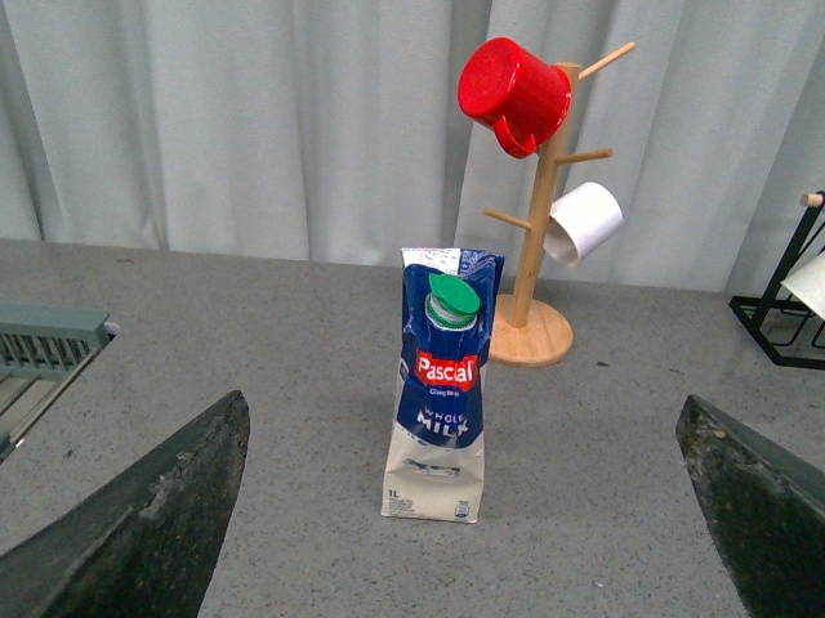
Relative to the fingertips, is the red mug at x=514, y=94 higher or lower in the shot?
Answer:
In the shot, the red mug at x=514, y=94 appears higher than the fingertips.
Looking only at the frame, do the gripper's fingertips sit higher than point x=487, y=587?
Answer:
Yes.
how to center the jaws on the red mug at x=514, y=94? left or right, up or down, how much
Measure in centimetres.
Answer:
That's 7.1 centimeters to the right and 2.0 centimeters up.
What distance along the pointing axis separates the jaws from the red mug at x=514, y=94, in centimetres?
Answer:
35.3 centimeters ahead.
